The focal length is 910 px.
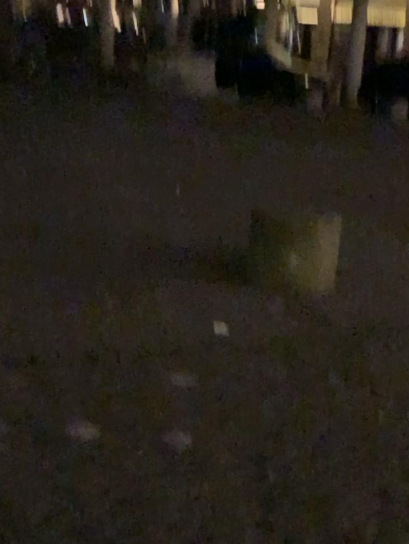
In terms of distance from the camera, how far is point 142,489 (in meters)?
2.45

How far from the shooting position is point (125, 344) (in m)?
3.56

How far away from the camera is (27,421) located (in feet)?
9.28

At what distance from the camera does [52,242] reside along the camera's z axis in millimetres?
4870

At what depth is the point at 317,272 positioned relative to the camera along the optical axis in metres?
4.61

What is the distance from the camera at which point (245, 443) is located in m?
2.78

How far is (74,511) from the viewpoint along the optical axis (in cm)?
232

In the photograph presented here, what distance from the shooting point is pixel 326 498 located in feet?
8.10

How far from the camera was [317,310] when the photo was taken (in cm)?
415
